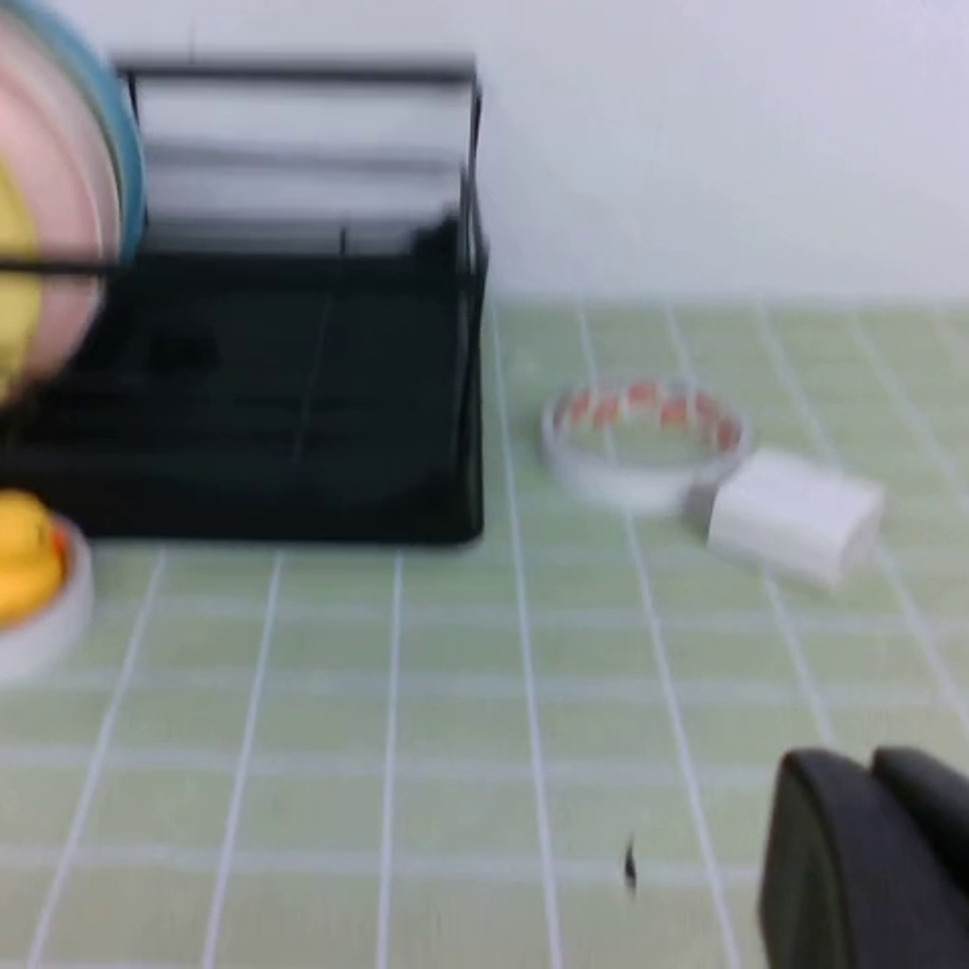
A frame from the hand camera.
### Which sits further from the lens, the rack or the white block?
the rack

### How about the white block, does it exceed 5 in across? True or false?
false

